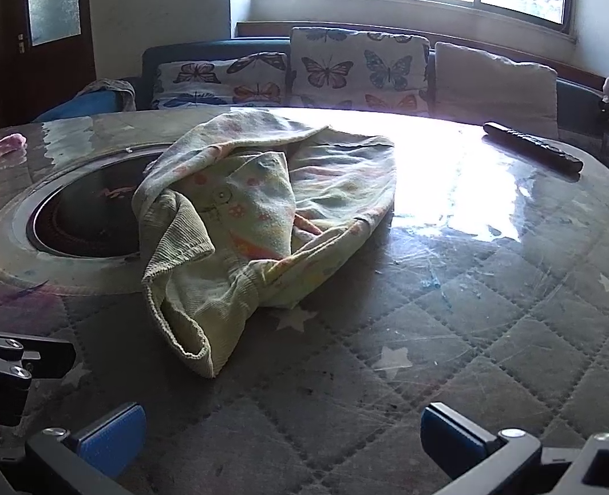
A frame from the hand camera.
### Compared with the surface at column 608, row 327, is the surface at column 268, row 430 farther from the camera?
No

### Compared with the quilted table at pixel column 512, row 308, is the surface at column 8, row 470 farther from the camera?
No

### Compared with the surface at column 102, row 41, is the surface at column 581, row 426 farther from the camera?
No

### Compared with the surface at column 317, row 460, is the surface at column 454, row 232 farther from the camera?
Yes

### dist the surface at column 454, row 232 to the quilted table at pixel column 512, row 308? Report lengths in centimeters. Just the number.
9.3

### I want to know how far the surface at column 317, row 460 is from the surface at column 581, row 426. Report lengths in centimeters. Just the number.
12.9

